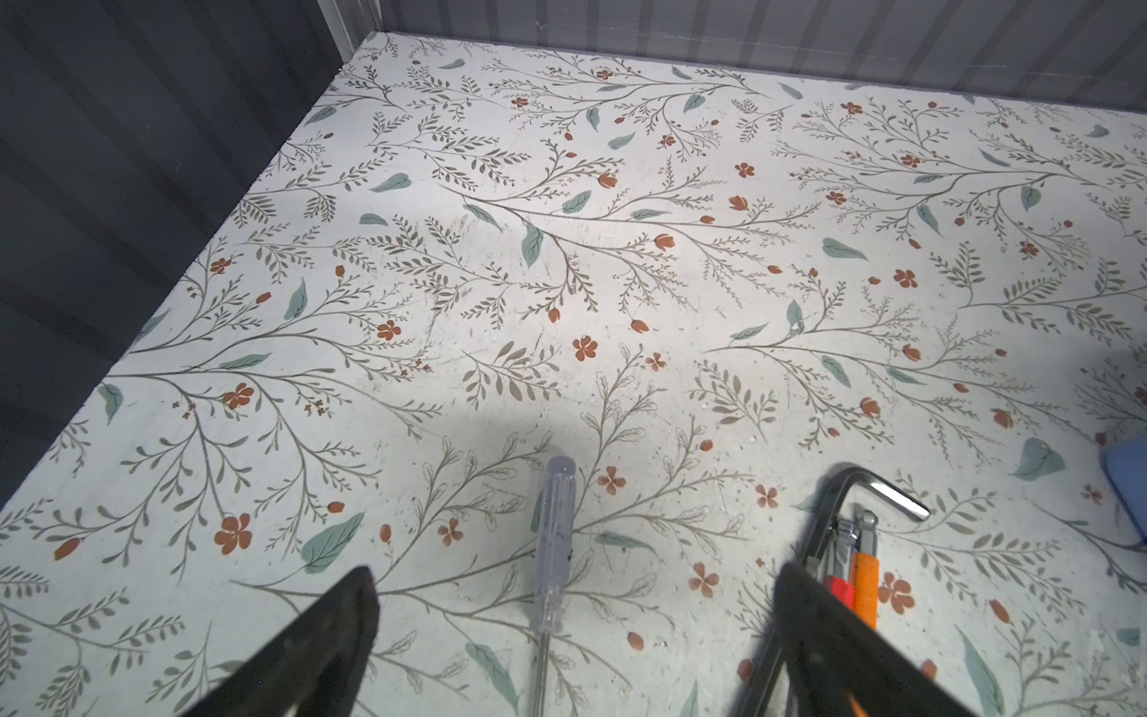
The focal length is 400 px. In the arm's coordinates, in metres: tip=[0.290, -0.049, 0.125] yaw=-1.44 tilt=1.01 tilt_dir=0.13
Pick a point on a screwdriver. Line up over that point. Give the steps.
Screwdriver: pixel (555, 514)
Going straight down, the gripper lands at: (570, 607)
Error right in the picture ≈ -0.007 m
Error up in the picture ≈ 0.039 m
Picture right, in the arm's axes = (cos(yaw), sin(yaw)) = (cos(-1.44), sin(-1.44)) = (0.130, -0.991)
Picture up, in the arm's axes = (-sin(yaw), cos(yaw)) = (0.991, 0.130)
Move = error right × picture right + error up × picture up = -0.007 × (0.130, -0.991) + 0.039 × (0.991, 0.130) = (0.038, 0.012) m
Goal = tip + move = (0.290, -0.049) + (0.038, 0.012) = (0.328, -0.037) m
Distance to move = √(0.038² + 0.012²) = 0.040 m
Already lined up (within 0.02 m)? 0.040 ≥ 0.02, so no
